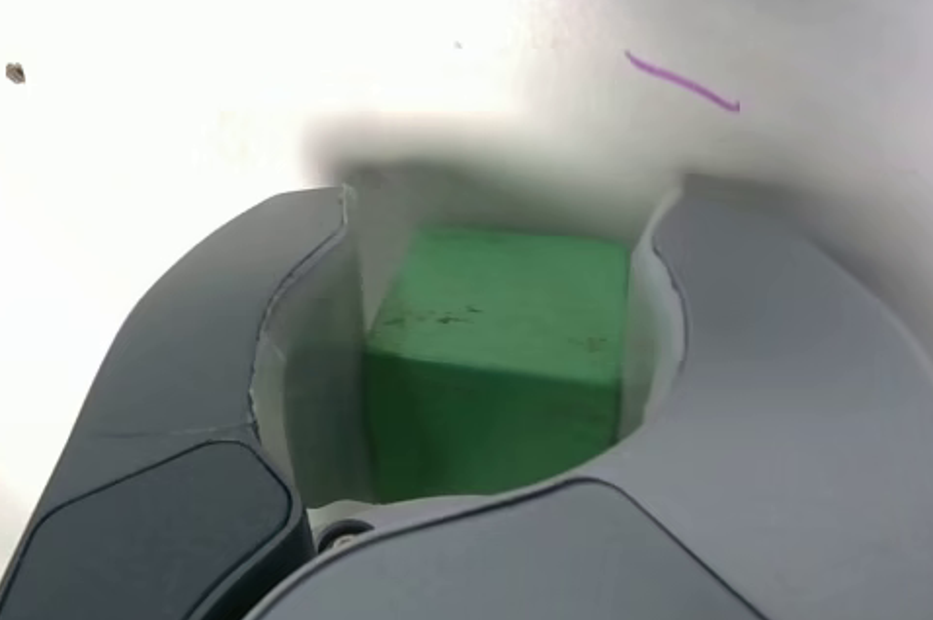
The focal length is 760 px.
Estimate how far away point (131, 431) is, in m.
0.08
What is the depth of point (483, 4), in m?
0.13
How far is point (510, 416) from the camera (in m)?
0.12
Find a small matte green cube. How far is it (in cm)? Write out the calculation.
Location: (494, 340)
Endpoints: (365, 362), (620, 376)
Size in the image = √((620 - 365)² + (376 - 362)²) = 255 px
Physical size ≈ 3.9 cm
Depth = focal length · physical size / size in the image = 760 · 3.9 / 255 = 11.6 cm
